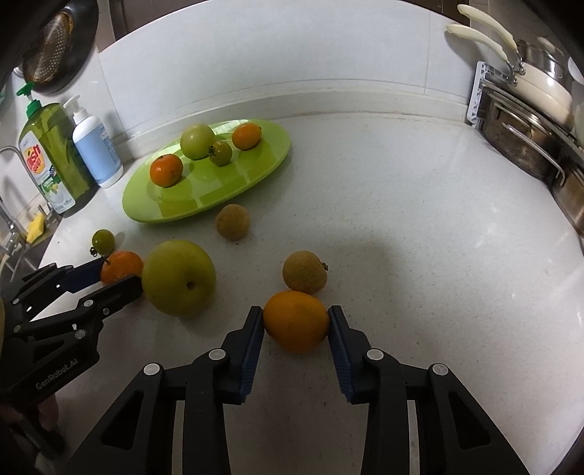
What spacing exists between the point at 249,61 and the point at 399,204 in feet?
1.042

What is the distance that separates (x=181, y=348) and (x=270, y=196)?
15.2cm

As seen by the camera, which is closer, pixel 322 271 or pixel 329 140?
pixel 322 271

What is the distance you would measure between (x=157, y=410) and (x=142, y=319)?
0.392ft

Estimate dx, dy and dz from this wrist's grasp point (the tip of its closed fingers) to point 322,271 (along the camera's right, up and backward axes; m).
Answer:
(0.015, 0.024, -0.004)

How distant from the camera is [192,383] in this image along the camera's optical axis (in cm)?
6.1

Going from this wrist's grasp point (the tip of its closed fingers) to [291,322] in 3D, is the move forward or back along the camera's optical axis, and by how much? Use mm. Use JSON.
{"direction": "back", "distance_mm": 25}

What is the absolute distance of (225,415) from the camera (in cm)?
10.1

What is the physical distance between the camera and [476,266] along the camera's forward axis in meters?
0.143

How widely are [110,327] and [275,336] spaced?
0.500 ft

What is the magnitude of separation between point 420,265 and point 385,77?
368 millimetres

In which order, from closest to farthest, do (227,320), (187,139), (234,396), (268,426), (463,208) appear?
1. (234,396)
2. (268,426)
3. (227,320)
4. (463,208)
5. (187,139)

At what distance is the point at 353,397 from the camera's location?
0.066 m

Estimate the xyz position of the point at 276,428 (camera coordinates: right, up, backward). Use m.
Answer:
(-0.010, -0.098, -0.096)

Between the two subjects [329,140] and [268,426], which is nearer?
[268,426]

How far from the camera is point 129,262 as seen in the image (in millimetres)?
136

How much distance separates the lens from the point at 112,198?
260mm

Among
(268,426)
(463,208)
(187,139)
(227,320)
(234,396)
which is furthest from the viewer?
(187,139)

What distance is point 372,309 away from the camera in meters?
0.135

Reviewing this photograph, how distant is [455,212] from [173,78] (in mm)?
444

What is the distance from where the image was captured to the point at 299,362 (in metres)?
0.120

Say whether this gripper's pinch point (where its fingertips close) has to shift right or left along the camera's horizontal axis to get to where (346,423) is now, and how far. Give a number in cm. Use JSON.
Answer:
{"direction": "right", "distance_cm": 2.7}

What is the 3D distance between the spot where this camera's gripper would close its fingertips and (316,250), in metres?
0.055

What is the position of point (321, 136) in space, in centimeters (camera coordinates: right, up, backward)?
(3.6, 16.0, -28.3)

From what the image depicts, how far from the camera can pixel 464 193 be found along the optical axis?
0.198 m

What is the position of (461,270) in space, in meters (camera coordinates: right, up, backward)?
(0.133, -0.016, -0.143)

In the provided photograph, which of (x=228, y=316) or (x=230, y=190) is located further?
(x=230, y=190)
